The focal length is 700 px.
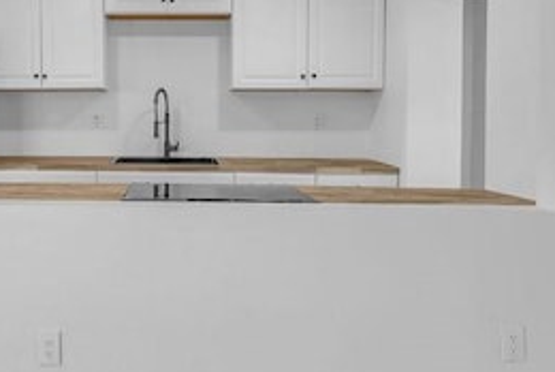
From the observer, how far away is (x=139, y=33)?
485 centimetres

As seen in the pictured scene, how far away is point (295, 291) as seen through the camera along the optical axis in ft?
8.49

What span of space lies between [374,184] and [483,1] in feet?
6.77

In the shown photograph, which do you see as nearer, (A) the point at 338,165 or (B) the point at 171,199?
(B) the point at 171,199

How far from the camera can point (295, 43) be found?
465 cm

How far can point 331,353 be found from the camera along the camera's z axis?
2.62m

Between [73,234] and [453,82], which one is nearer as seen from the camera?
[73,234]

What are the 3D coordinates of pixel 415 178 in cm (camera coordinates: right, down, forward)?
(78, -6, 438)

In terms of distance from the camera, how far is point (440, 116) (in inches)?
172

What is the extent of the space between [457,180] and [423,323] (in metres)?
1.93

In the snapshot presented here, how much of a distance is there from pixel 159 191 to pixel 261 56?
216 cm

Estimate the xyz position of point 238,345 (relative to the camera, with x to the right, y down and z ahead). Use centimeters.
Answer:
(-15, 56, 257)

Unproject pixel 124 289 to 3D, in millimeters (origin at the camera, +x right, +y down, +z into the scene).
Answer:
(-553, 373, 2506)

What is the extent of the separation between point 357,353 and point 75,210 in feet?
3.67

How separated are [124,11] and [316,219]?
8.33ft

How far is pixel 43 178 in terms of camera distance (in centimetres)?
431

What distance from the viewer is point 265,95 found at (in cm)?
503

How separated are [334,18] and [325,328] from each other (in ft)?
8.53

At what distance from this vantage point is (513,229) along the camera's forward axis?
2.66 m

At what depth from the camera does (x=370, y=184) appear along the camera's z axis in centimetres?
446

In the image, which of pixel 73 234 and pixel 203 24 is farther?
pixel 203 24
